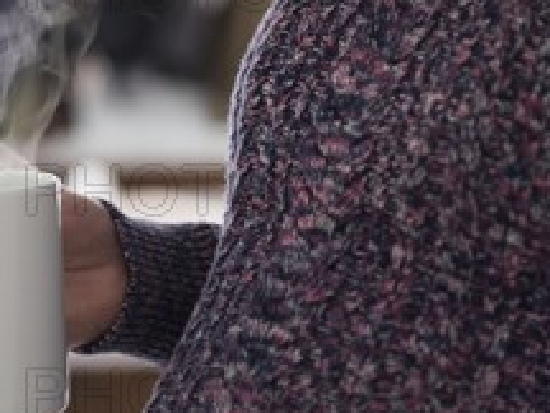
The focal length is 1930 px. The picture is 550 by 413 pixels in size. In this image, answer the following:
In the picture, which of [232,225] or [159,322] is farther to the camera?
[159,322]

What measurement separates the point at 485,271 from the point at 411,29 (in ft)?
0.37

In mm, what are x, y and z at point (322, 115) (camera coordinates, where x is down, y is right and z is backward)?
(-40, 21, -855)

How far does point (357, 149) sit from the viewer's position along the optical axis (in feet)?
2.74

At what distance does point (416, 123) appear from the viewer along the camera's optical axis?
82cm

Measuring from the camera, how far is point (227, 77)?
10.4 feet

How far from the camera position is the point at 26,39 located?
9.75 feet

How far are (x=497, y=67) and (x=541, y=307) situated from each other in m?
0.10

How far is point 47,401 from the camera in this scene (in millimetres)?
1038

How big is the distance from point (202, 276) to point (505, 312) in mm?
356

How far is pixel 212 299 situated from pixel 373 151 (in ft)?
0.41

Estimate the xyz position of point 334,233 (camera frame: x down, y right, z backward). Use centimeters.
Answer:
(1, 3, -84)

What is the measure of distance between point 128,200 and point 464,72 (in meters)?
1.56

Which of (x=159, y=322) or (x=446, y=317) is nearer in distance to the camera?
(x=446, y=317)

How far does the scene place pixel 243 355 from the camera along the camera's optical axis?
0.86 meters

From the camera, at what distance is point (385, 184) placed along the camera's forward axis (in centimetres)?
82

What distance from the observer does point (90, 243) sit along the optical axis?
1.13 m

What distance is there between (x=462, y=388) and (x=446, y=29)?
0.15 m

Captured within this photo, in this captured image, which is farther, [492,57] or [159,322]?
[159,322]

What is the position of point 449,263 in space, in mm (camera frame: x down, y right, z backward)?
(24, 73, -809)

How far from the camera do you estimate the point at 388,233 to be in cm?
82
